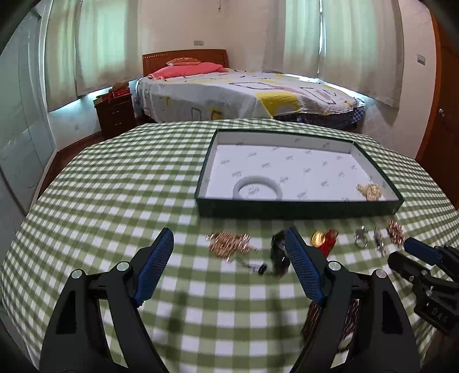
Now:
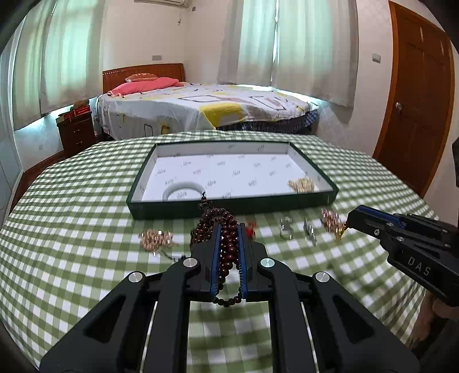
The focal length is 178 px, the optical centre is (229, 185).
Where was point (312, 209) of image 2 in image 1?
[379, 217]
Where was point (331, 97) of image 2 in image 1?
[378, 96]
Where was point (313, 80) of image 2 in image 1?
[360, 76]
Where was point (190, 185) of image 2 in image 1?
[263, 180]
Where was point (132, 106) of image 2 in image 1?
[176, 89]
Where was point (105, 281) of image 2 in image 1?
[164, 291]
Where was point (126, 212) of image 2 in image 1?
[187, 207]
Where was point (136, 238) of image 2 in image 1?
[203, 240]
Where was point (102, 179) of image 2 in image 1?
[153, 165]
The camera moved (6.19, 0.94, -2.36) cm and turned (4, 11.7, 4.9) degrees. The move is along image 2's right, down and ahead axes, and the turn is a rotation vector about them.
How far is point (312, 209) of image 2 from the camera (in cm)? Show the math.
In image 1: (379, 217)
Lens distortion: too large to triangulate
Estimated depth ≈ 27.1 cm
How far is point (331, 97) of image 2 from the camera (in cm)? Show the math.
In image 1: (378, 96)
Lens distortion: too large to triangulate
Estimated depth ≈ 133.9 cm
